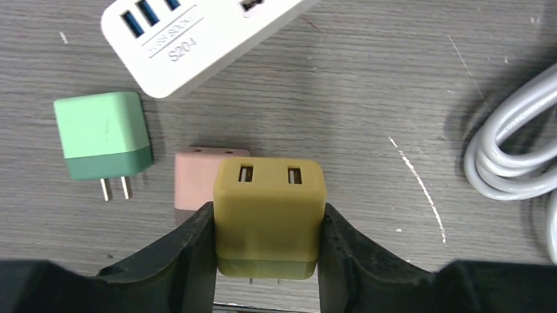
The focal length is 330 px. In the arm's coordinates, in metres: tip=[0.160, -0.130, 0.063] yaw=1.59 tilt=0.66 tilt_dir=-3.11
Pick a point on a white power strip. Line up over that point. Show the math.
White power strip: at (178, 34)
Going straight down, the gripper lands at: (264, 213)
Gap right in the picture ≈ -0.040 m
Gap up in the picture ≈ 0.082 m
Picture right, in the arm's axes = (cos(yaw), sin(yaw)) = (cos(1.59), sin(1.59)) = (-0.019, 1.000)
Picture up, in the arm's axes = (-sin(yaw), cos(yaw)) = (-1.000, -0.019)
Move = gap right * picture right + gap up * picture up = -0.040 * (-0.019, 1.000) + 0.082 * (-1.000, -0.019) = (-0.081, -0.042) m
New position = tip + move = (0.160, -0.130) + (-0.081, -0.042) = (0.079, -0.172) m
Distance to move = sqrt((-0.081)^2 + (-0.042)^2) = 0.091 m
Lined up already (within 0.02 m)? 0.091 >= 0.02, so no
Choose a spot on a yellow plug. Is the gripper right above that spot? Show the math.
Yellow plug: at (269, 193)
Going straight down, the gripper lands at: (264, 213)
Gap right in the picture ≈ 0.003 m
Gap up in the picture ≈ 0.019 m
Picture right, in the arm's axes = (cos(yaw), sin(yaw)) = (cos(1.59), sin(1.59)) = (-0.019, 1.000)
Picture up, in the arm's axes = (-sin(yaw), cos(yaw)) = (-1.000, -0.019)
Move = gap right * picture right + gap up * picture up = 0.003 * (-0.019, 1.000) + 0.019 * (-1.000, -0.019) = (-0.019, 0.003) m
New position = tip + move = (0.160, -0.130) + (-0.019, 0.003) = (0.141, -0.127) m
Distance to move = sqrt((-0.019)^2 + 0.003^2) = 0.019 m
Lined up (within 0.02 m)? 0.019 < 0.02, so yes
